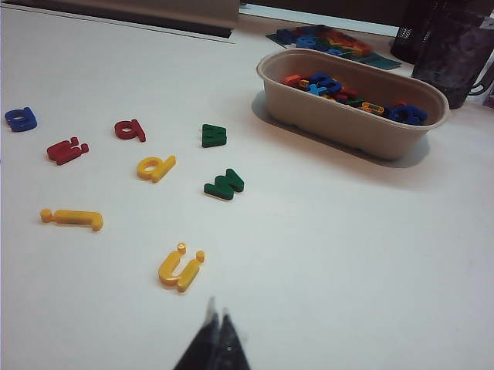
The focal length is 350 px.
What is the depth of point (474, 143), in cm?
38.2
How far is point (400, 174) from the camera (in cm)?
32.5
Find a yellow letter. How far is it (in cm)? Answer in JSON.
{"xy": [180, 268], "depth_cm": 22.3}
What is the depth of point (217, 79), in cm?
43.6
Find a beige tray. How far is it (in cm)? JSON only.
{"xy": [340, 123], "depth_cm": 32.7}
